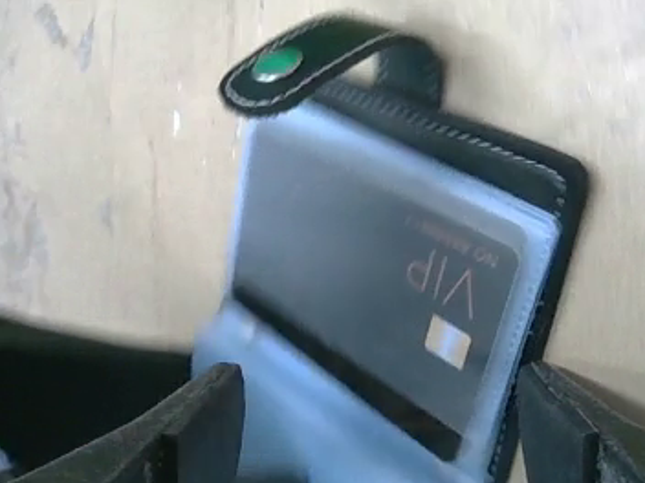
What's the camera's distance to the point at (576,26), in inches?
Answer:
5.1in
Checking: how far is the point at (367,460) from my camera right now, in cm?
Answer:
17.6cm
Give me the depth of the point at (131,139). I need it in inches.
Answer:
11.7in
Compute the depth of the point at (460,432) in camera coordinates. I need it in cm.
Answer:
15.4cm
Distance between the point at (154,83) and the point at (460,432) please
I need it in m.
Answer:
0.179m
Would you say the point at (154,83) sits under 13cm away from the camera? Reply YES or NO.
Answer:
NO
